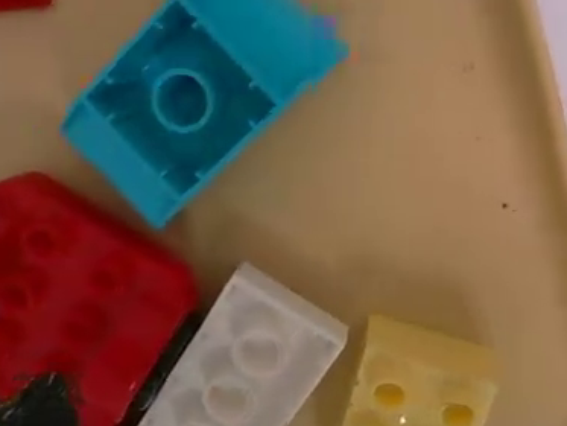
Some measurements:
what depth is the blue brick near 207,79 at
About 12.8cm.
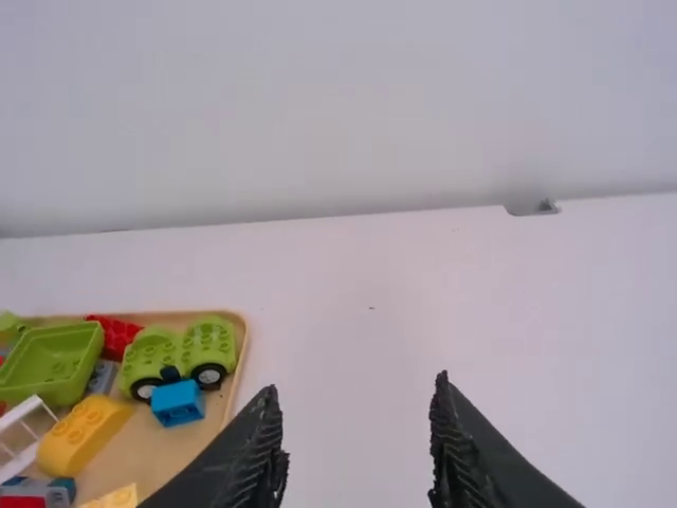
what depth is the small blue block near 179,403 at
About 30.9cm.
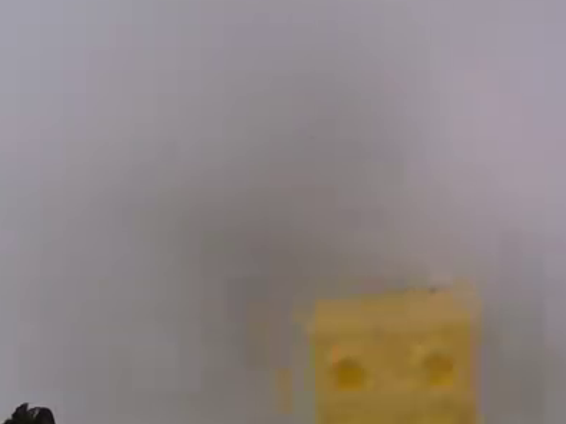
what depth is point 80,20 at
About 11.7cm.
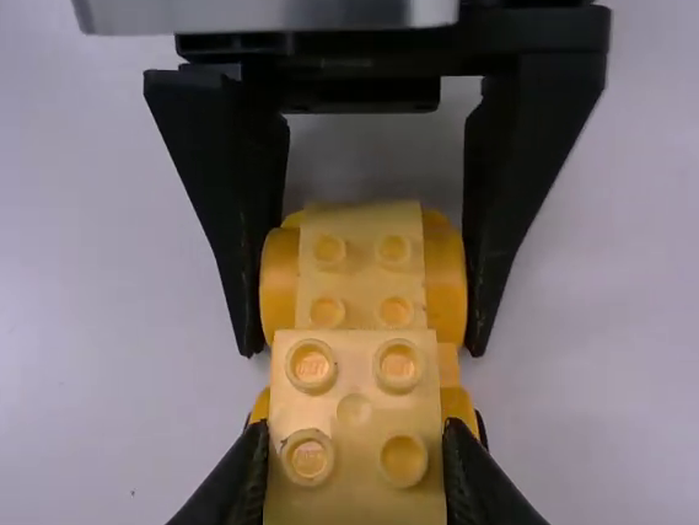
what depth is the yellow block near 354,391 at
About 8.8cm.
